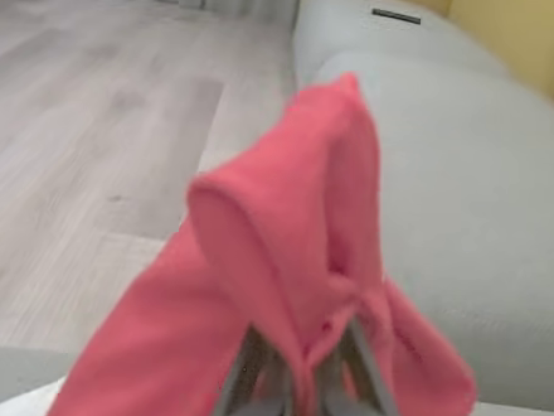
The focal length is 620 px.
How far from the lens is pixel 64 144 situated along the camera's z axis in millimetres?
1550

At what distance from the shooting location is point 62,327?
934mm

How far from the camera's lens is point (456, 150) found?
86.8 cm

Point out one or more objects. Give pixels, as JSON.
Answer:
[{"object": "pinched red cloth", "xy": [300, 243]}]

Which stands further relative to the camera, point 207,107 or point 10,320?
point 207,107

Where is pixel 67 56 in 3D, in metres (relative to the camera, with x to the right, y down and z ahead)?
(-0.733, -0.529, 2.246)

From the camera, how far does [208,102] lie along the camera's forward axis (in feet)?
6.732

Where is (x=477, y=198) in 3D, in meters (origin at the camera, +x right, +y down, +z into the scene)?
(0.241, -0.011, 0.733)

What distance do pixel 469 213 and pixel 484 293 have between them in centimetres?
14.4

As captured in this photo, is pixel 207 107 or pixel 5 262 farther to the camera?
pixel 207 107

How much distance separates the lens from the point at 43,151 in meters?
1.487

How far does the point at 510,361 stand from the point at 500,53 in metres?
1.634

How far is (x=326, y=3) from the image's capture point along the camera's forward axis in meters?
2.186

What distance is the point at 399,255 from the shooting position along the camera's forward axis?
0.637 meters

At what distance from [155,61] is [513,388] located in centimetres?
207.8

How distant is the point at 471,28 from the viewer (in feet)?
7.597

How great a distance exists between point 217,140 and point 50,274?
80.7 centimetres
